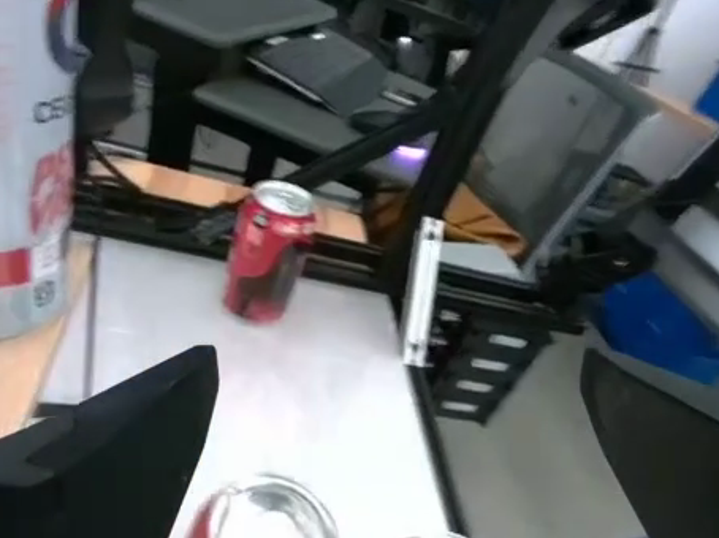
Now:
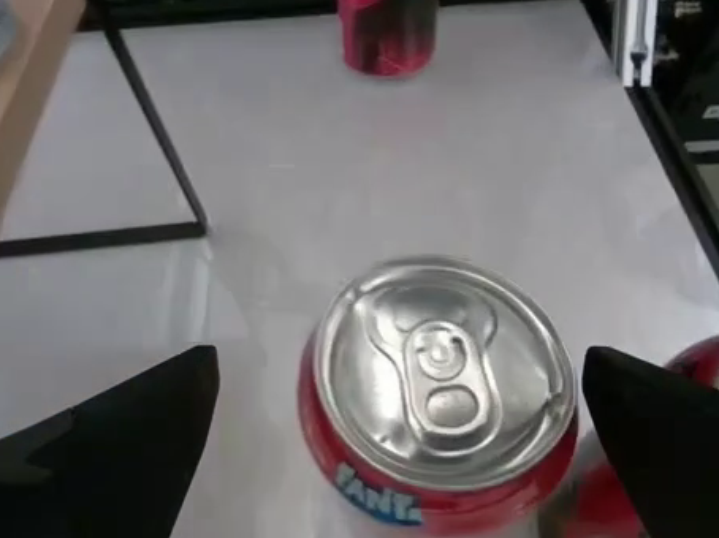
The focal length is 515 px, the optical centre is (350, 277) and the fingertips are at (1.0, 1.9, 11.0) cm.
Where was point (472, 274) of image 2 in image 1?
[297, 488]
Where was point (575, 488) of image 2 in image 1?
out of view
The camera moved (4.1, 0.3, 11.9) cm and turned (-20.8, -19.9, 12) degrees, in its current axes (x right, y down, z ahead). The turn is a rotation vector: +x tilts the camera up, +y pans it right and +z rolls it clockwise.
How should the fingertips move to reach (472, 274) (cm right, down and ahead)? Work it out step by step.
Same point in image 1: (297, 488)
Lens distortion: small, but there's too little parallax to triangulate reliably
Depth: about 11.7 cm
Right of the camera = (x - centre x) * depth / focal length = (472 - 350) * 11.7 / 515 = 2.8 cm
Down from the camera = (y - centre y) * depth / focal length = (274 - 277) * 11.7 / 515 = -0.1 cm
Offset = (right, down, depth) - fingertips = (2.8, -0.1, 11.7) - (1.0, 1.9, 11.0) = (1.8, -2.0, 0.7) cm
Between the fingers? maybe
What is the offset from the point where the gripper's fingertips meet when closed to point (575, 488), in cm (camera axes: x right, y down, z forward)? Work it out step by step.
Same point in image 1: out of view, so can't triangulate
Depth: about 16.0 cm
Right of the camera = (x - centre x) * depth / focal length = (575 - 350) * 16.0 / 515 = 7.0 cm
Down from the camera = (y - centre y) * depth / focal length = (488 - 277) * 16.0 / 515 = 6.6 cm
Offset = (right, down, depth) - fingertips = (7.0, 6.6, 16.0) - (1.0, 1.9, 11.0) = (6.0, 4.7, 5.0) cm
Between the fingers? no
